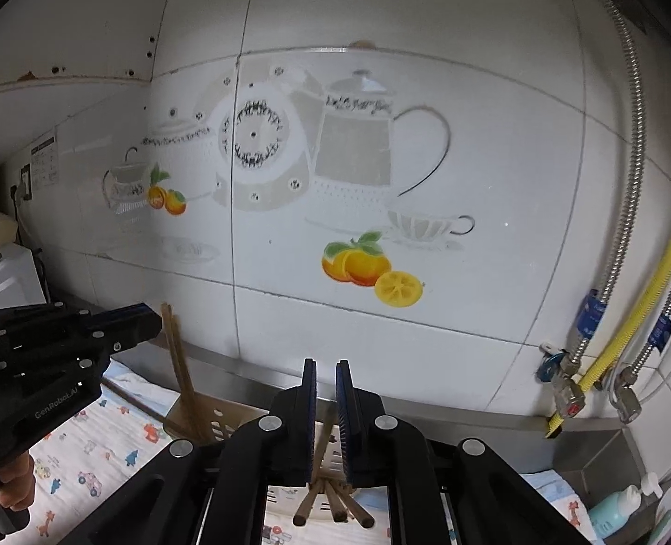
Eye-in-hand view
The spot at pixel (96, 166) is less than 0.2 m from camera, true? No.
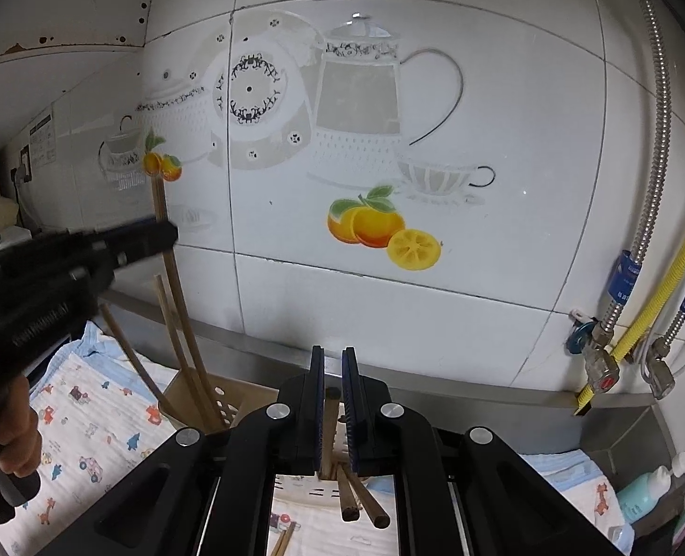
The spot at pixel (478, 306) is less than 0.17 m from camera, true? No.
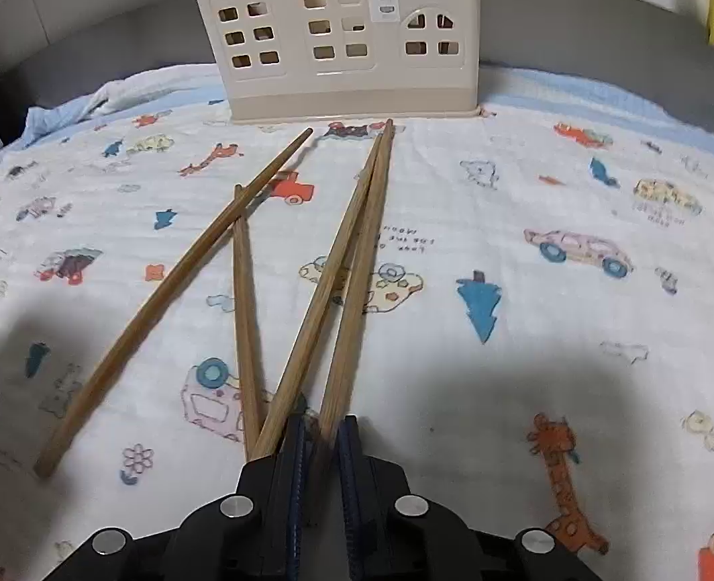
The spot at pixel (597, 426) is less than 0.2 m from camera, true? Yes.
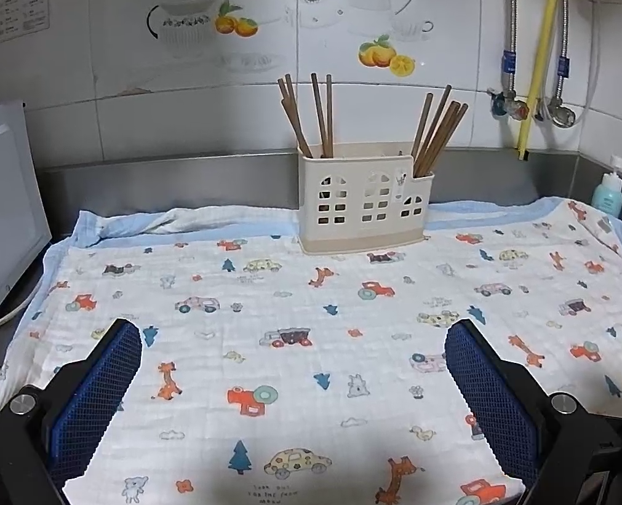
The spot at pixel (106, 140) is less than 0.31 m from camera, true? No.
